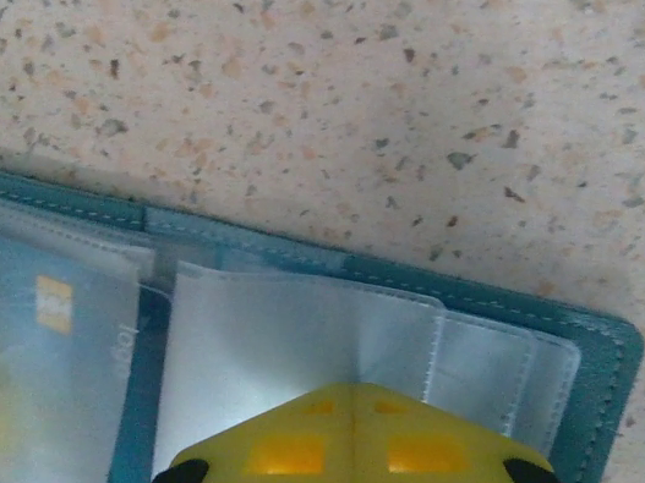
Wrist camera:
distance camera to the blue card at (x=39, y=349):
0.101 metres
sensor-to-pixel (x=548, y=296) distance:
0.089 metres
the blue card at (x=39, y=349) ↔ pixel (x=611, y=439) distance:
0.115 metres
pixel (x=28, y=341) distance to camera:
0.102 metres
camera range to pixel (x=36, y=16):
0.100 metres
camera depth of pixel (x=534, y=113):
0.083 metres
pixel (x=416, y=214) depth from viewpoint:
0.091 metres
